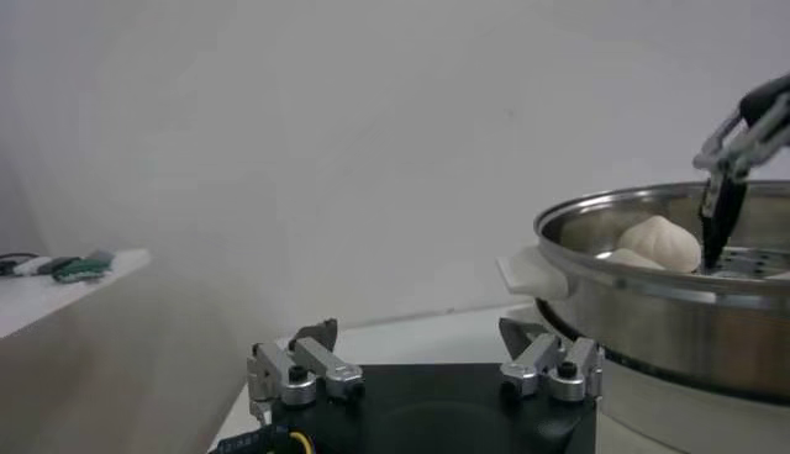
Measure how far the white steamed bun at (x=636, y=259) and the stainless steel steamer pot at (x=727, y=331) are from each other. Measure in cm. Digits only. 11.9
